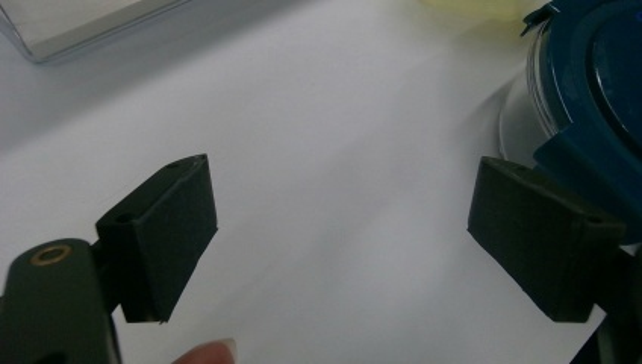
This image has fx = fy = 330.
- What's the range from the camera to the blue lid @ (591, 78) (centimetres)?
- 14.1 cm.
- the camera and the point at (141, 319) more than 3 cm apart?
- Yes.
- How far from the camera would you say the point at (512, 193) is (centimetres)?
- 8.7 cm.
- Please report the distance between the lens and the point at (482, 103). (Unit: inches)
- 8.5 in.
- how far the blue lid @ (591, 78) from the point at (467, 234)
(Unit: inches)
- 3.6 in.
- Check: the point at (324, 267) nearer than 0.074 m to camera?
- No.
